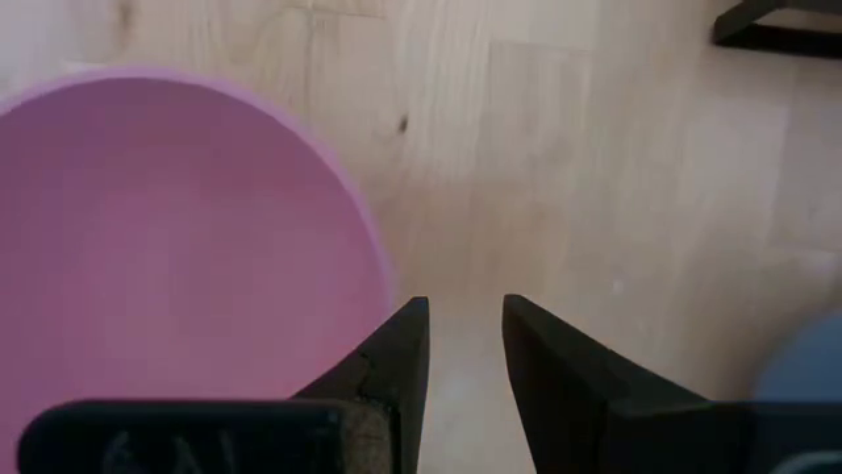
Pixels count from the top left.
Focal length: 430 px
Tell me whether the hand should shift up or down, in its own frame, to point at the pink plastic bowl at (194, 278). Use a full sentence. In the gripper's frame, pointing straight at the pink plastic bowl at (194, 278) requires the gripper to move down.
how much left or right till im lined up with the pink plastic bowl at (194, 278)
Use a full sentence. Compared with the fingertips, the pink plastic bowl sits off to the side by 11.5 cm left.
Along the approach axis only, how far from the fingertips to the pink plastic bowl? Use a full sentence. For the fingertips to be even with the pink plastic bowl, the arm must advance 7.8 cm.
